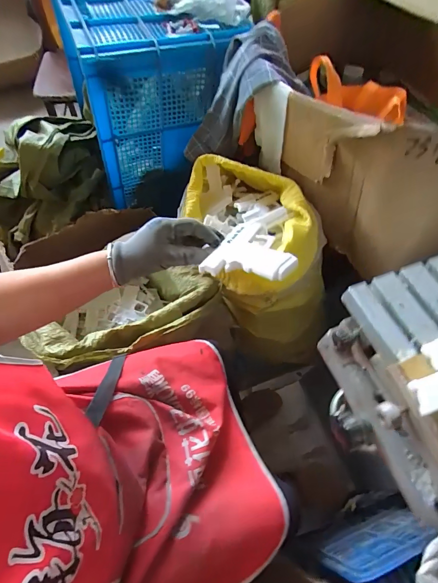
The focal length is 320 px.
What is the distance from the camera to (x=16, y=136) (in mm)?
876

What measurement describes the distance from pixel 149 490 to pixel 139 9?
118.9 centimetres

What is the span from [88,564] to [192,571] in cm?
24.5

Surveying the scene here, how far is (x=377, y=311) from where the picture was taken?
0.330 m

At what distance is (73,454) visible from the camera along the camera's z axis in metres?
0.264

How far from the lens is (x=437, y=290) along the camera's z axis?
1.122 ft

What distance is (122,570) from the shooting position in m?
0.370

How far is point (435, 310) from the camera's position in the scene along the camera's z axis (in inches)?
12.98

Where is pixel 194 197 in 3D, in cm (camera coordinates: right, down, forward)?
(-6.6, -24.2, 83.4)

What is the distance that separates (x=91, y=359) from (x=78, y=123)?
0.899m

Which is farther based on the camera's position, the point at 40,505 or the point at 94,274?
the point at 94,274

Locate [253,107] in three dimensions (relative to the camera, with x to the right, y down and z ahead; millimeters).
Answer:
(76, -422, 765)

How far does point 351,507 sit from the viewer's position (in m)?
0.847

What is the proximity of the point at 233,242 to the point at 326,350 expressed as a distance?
0.181 meters

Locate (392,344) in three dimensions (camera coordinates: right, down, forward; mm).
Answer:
(157, 49, 308)

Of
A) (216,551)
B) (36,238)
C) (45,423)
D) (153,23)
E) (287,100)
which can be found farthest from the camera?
(36,238)

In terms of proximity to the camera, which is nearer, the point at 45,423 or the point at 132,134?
the point at 45,423

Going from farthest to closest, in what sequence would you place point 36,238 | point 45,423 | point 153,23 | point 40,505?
point 36,238
point 153,23
point 45,423
point 40,505

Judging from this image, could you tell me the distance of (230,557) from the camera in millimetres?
446

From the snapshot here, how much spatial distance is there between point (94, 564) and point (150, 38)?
99.2 centimetres

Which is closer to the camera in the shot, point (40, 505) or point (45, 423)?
point (40, 505)

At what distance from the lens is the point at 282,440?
1.007 m

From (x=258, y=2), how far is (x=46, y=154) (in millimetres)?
711
